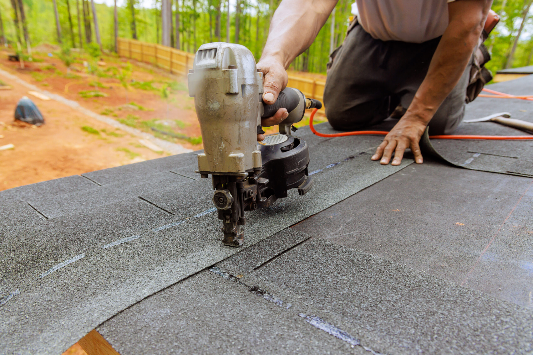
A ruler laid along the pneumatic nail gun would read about 10.2 inches.
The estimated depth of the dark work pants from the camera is 38.1 inches.
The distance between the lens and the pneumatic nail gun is 17.8 inches.
